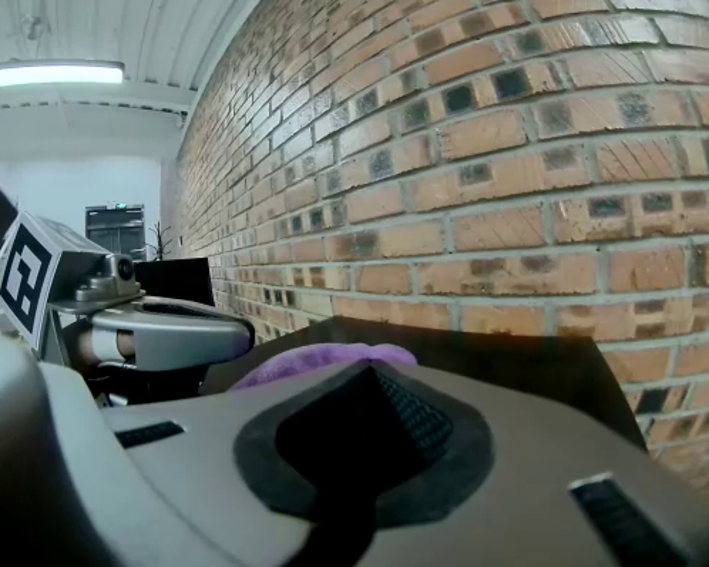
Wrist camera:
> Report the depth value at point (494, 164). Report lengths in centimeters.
About 20.3 centimeters from the camera.
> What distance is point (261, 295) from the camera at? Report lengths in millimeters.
Its depth is about 671 millimeters.
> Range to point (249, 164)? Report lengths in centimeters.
Looks like 59.5 centimeters.
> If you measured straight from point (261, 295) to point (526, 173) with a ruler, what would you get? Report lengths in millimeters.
approx 717 millimeters
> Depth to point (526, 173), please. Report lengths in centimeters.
Somewhere near 18.3 centimeters.
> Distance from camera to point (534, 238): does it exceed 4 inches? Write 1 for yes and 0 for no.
1
